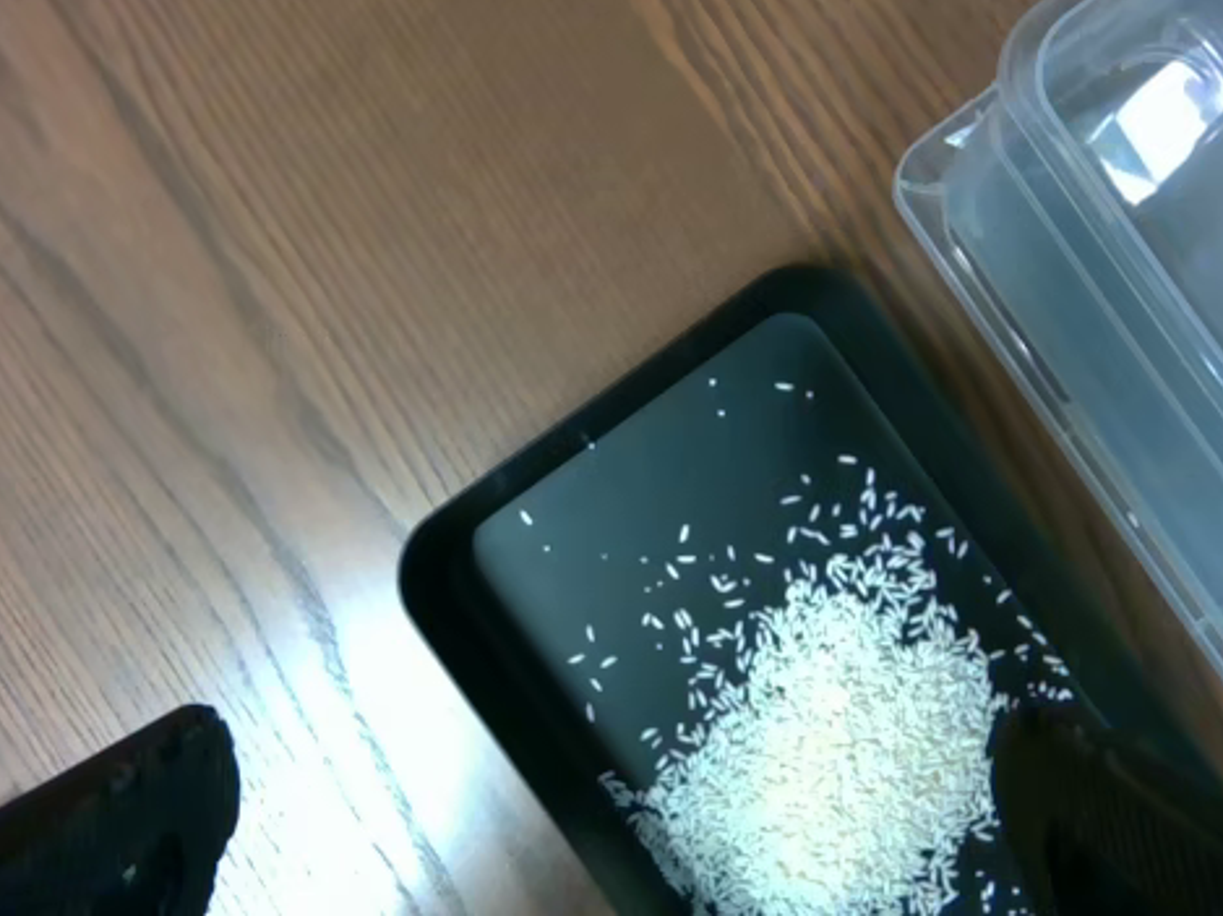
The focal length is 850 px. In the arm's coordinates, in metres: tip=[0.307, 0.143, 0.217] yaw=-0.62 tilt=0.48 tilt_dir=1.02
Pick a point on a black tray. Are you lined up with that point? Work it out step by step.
Black tray: at (538, 559)
Spot straight below the gripper: (622, 553)
Error right in the picture ≈ -0.032 m
Error up in the picture ≈ -0.003 m
Picture right, in the arm's axes = (cos(yaw), sin(yaw)) = (cos(-0.62), sin(-0.62)) = (0.814, -0.581)
Picture up, in the arm's axes = (-sin(yaw), cos(yaw)) = (0.581, 0.814)
Move = error right × picture right + error up × picture up = -0.032 × (0.814, -0.581) + (-0.003) × (0.581, 0.814) = (-0.028, 0.016) m
New position = tip + move = (0.307, 0.143) + (-0.028, 0.016) = (0.279, 0.159) m
Distance to move = √((-0.028)² + 0.016²) = 0.032 m
Lined up (within 0.02 m)? 0.032 ≥ 0.02, so no
